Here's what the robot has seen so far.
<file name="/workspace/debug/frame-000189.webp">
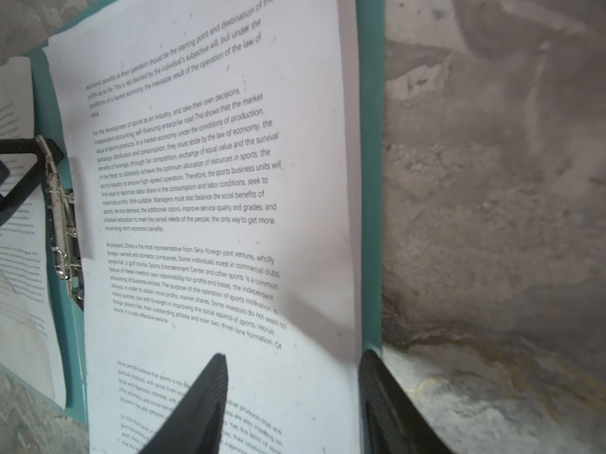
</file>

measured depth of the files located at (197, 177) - 13.0 cm.
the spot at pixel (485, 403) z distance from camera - 9.6 cm.
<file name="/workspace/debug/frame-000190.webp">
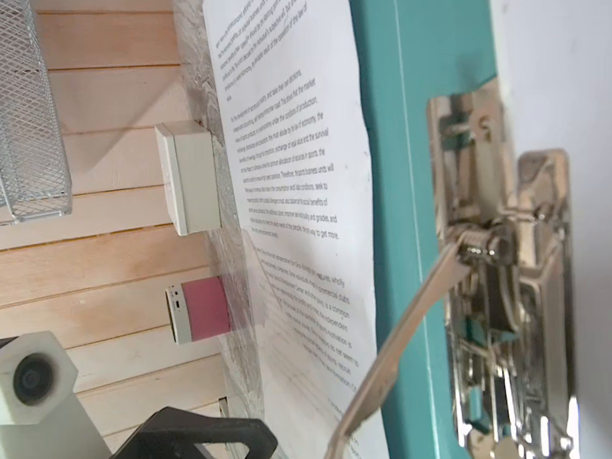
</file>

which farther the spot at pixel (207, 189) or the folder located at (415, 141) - The spot at pixel (207, 189).
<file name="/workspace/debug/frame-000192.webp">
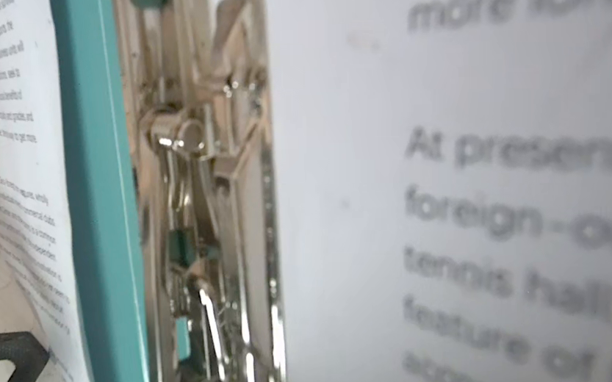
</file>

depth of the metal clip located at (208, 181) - 7.4 cm.
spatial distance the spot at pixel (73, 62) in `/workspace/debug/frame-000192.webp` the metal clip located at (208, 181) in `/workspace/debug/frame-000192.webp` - 5.8 cm.
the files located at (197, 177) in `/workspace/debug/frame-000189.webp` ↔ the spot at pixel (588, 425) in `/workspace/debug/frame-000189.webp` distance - 17.2 cm.
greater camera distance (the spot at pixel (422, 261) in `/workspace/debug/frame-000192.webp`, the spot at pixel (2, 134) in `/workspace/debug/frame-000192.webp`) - The spot at pixel (2, 134) in `/workspace/debug/frame-000192.webp`.
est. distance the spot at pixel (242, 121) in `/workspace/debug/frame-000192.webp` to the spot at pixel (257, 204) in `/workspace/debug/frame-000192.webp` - 1.1 cm.
